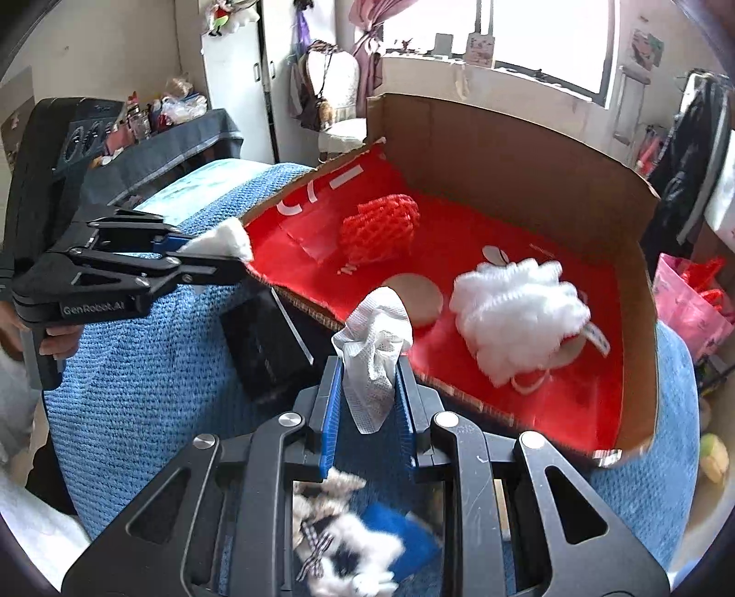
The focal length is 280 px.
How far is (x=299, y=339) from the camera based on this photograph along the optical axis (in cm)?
15.2

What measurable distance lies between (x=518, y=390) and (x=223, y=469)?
7.91 inches

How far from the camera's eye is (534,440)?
0.205 ft

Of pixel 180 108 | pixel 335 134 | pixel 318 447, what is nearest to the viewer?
pixel 318 447

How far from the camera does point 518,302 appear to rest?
16.0 cm

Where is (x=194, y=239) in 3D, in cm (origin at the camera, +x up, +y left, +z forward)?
(3.4, 10.5, 15.0)

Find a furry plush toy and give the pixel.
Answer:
(348, 551)

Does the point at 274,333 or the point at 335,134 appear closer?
the point at 274,333

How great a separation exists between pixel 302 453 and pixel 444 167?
0.360m

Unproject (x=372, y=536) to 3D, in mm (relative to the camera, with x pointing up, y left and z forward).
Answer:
(-137, -4, 118)

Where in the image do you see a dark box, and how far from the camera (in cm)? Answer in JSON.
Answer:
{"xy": [266, 348], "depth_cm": 14.7}

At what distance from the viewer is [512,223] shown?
0.327 metres

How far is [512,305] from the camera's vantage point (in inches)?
6.36

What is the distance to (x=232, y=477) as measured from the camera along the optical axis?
62mm

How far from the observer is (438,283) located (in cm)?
26.1

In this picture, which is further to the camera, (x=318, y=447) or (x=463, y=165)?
(x=463, y=165)

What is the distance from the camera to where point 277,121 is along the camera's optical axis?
1659mm

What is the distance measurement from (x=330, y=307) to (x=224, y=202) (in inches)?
11.08

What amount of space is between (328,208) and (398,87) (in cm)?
200.2

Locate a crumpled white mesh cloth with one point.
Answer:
(375, 353)
